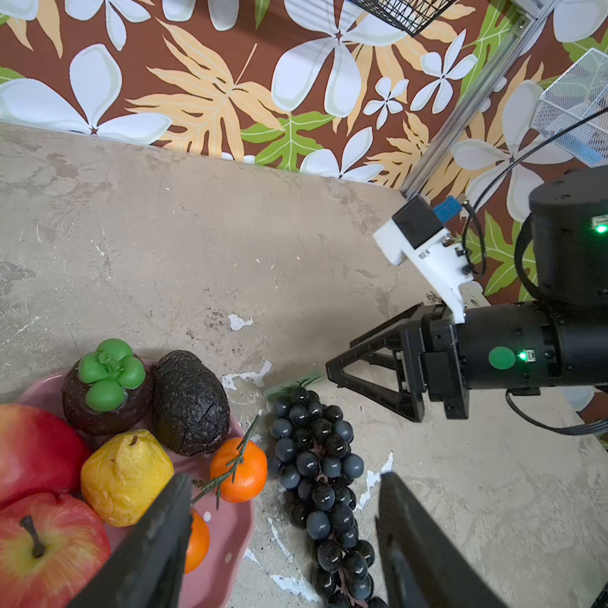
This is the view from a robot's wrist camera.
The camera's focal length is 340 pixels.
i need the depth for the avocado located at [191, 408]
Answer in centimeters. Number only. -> 24.8
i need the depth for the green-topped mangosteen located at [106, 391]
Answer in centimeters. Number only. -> 22.9
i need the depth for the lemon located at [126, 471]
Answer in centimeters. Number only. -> 21.1
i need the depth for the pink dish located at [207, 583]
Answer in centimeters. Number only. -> 23.5
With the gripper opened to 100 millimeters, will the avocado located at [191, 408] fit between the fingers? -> Yes
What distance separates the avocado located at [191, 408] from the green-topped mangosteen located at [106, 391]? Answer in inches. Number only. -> 2.3
